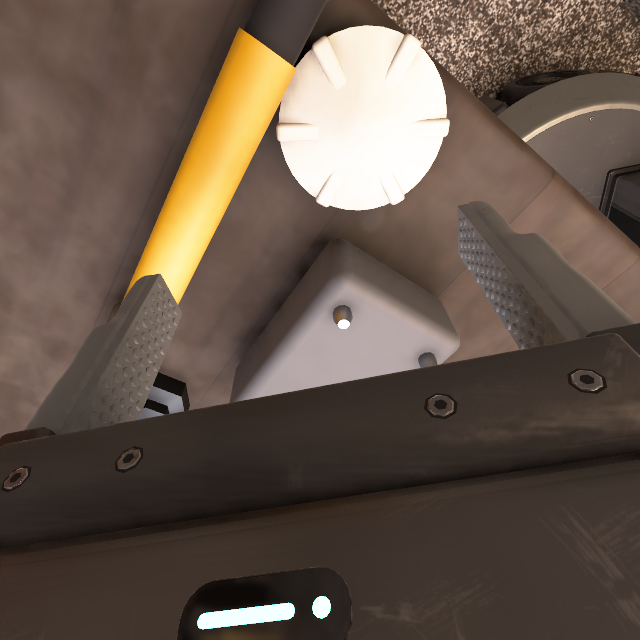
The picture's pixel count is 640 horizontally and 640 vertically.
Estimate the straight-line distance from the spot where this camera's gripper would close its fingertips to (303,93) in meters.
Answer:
0.085

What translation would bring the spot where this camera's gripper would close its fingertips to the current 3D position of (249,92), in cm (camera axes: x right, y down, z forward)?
(-2.5, -7.3, 1.4)

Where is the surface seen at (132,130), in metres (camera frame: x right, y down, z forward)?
(-0.093, -0.094, 0.198)

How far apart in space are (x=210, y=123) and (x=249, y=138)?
1.7 cm

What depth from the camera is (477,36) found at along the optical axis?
2.758 feet

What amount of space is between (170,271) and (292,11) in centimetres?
12.6

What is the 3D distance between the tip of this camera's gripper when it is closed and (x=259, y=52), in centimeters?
8.7

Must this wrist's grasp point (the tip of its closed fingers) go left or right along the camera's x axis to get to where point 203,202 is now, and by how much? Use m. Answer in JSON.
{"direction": "left", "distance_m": 0.051}

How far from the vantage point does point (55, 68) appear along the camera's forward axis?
0.596 ft

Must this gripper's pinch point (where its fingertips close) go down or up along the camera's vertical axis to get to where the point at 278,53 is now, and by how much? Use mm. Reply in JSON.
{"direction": "up", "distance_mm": 86}

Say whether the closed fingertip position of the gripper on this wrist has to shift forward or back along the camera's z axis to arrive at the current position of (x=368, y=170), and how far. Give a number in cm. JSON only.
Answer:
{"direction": "forward", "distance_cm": 4.6}

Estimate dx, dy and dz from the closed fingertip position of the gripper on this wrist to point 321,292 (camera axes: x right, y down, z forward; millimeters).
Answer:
(5, 7, 54)

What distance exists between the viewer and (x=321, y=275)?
215mm

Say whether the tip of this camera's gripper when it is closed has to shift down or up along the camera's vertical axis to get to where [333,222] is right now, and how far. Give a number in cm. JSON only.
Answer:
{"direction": "up", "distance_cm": 3.5}

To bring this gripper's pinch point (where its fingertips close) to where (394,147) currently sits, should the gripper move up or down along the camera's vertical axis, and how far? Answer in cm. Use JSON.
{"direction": "up", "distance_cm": 6.1}

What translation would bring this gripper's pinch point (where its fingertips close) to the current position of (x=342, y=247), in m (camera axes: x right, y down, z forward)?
(0.017, -0.019, 0.069)

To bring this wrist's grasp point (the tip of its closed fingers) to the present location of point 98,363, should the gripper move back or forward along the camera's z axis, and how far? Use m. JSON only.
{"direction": "back", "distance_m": 0.039}

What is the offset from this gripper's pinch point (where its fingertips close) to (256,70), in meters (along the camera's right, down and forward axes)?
(-0.022, -0.080, 0.010)

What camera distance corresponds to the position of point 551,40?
0.850 meters

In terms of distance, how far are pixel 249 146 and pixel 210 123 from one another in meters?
0.019
